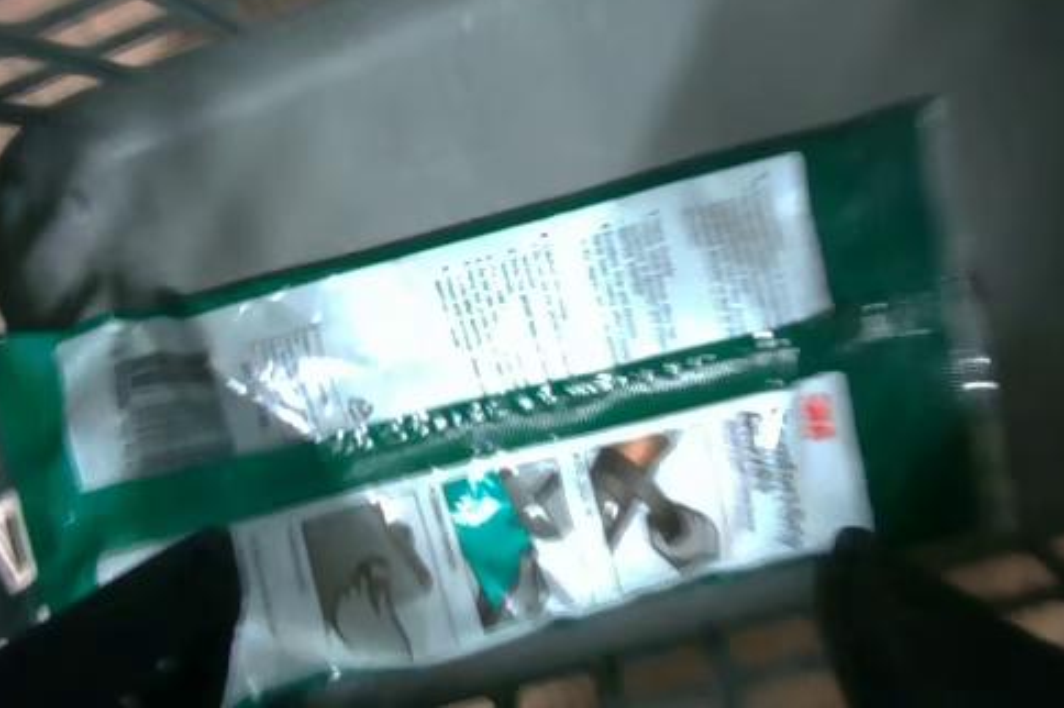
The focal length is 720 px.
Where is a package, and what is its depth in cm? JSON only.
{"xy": [555, 410], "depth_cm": 22.6}
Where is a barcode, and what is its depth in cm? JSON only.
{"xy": [170, 396], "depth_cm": 22.0}
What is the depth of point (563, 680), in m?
0.23
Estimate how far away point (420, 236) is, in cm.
22.5
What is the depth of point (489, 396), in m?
0.23
